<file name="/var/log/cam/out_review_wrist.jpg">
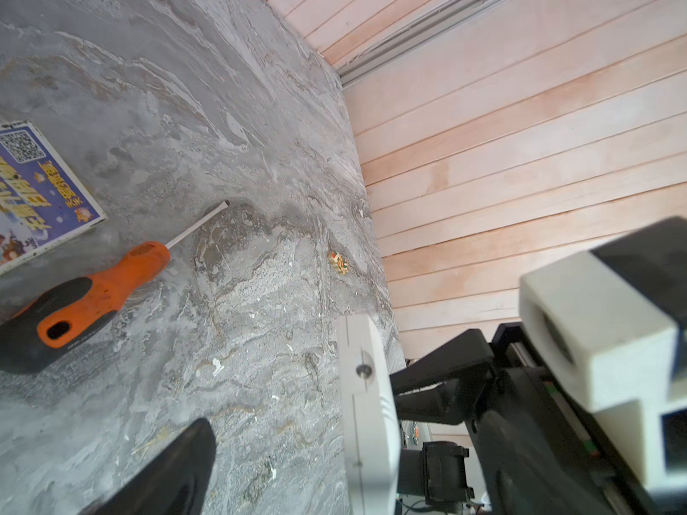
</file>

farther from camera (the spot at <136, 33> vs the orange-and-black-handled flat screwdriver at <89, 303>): the spot at <136, 33>
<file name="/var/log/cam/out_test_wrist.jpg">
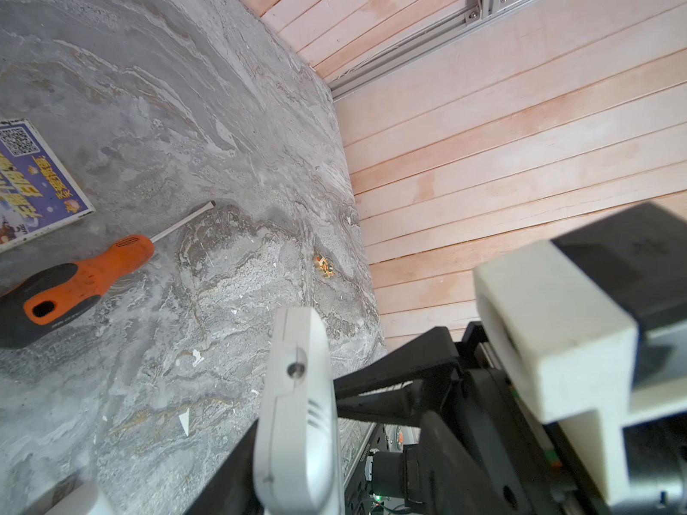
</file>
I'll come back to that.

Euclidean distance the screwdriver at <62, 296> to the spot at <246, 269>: 18.4cm
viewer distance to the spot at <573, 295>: 6.4cm
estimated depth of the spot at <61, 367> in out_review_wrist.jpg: 16.4cm
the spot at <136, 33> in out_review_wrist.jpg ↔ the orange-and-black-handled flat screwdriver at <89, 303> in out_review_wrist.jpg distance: 22.5cm
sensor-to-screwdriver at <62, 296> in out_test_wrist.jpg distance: 16.4cm
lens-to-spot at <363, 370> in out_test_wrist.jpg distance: 14.4cm
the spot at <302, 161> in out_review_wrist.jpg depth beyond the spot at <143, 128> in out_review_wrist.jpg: 22.1cm
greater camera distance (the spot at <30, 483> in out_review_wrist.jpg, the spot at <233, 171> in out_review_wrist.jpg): the spot at <233, 171> in out_review_wrist.jpg
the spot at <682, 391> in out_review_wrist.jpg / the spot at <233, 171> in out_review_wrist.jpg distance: 34.4cm
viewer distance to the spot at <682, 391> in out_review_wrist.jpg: 7.6cm
